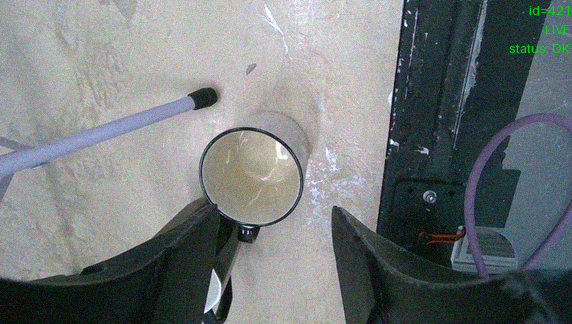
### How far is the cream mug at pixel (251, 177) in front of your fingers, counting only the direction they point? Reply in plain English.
13.0 cm.

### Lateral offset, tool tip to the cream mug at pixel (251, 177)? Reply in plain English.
Looks like 3.6 cm left.

